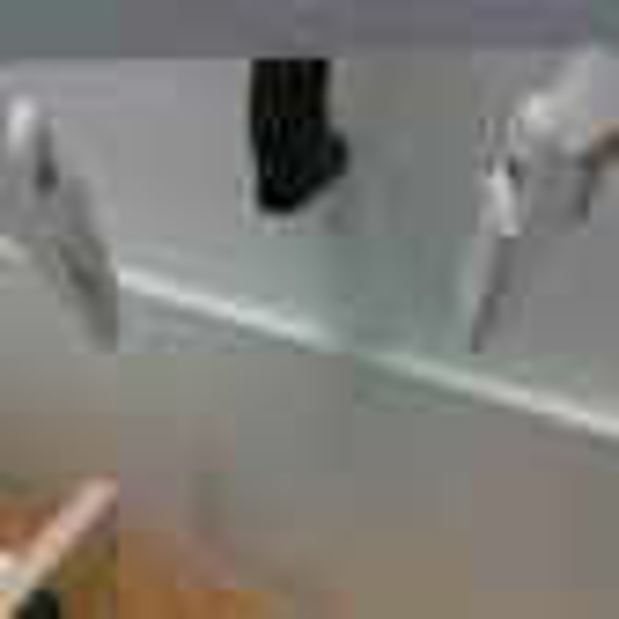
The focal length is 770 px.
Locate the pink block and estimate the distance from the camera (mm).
no pink block in view
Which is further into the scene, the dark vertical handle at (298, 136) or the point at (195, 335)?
the point at (195, 335)
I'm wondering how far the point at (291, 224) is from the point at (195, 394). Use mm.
129 mm
